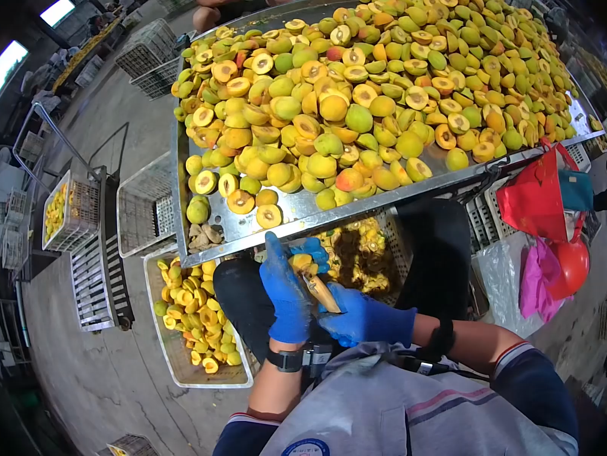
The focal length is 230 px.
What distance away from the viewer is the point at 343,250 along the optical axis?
2.757ft

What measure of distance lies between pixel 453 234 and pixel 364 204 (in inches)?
7.72

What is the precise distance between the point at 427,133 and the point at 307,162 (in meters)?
0.32

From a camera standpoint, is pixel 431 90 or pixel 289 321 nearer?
pixel 289 321

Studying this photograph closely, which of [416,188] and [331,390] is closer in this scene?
[331,390]

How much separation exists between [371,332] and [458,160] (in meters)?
0.48

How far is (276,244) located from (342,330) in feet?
0.48

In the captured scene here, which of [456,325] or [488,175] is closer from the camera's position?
[456,325]

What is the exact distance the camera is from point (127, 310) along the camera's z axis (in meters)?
1.09

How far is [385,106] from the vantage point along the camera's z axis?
45.2 centimetres

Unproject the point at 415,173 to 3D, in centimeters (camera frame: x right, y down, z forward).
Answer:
(24.8, -12.1, 46.6)

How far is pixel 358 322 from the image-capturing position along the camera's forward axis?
286mm

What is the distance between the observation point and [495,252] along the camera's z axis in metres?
0.56

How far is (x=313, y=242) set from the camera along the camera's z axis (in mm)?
338

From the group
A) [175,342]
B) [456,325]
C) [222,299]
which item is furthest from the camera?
[175,342]

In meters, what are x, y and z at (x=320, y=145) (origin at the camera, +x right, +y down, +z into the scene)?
(0.033, -0.166, 0.449)

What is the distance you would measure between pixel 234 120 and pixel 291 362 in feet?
1.66

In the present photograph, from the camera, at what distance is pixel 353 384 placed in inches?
10.23

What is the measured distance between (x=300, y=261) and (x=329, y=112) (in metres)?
0.31

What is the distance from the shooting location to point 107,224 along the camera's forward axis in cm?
131.8

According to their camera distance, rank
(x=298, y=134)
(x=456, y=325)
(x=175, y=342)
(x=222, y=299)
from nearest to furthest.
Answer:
(x=456, y=325)
(x=222, y=299)
(x=298, y=134)
(x=175, y=342)

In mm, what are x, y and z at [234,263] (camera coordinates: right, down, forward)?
(-147, 75, 476)

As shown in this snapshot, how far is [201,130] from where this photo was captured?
0.58m
